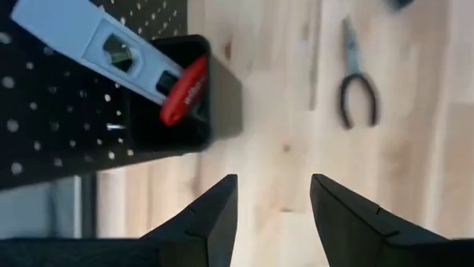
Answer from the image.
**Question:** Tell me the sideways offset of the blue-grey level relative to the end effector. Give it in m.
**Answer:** Should be 0.121 metres to the left.

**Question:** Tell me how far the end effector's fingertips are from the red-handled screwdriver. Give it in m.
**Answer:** It measures 0.149 metres.

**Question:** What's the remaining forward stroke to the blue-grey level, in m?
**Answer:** 0.093 metres along the approach axis.

